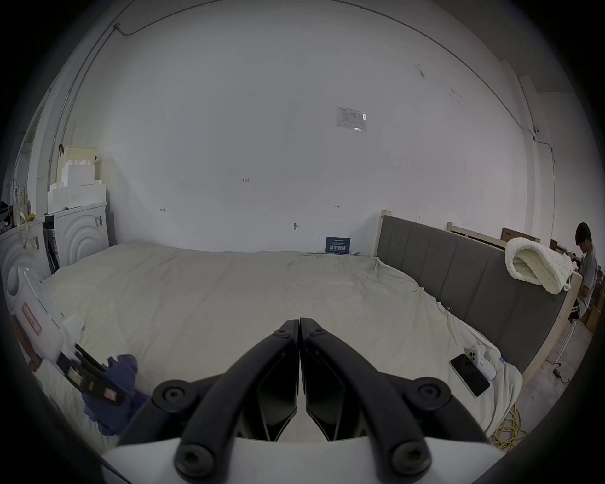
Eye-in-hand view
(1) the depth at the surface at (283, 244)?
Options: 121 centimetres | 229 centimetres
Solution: 121 centimetres
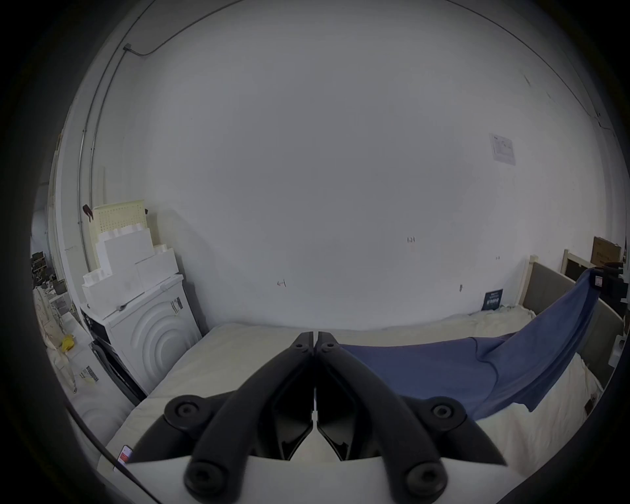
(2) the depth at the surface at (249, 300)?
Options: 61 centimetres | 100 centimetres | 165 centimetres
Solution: 100 centimetres
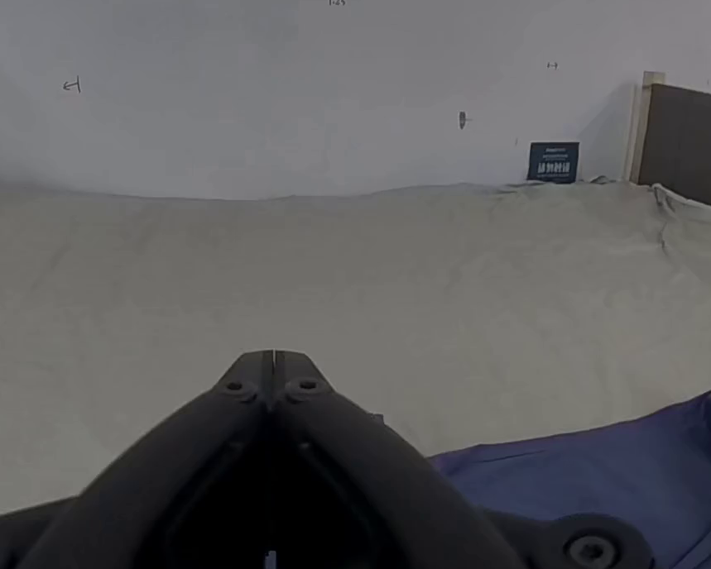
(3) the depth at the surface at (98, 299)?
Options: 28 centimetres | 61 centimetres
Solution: 61 centimetres
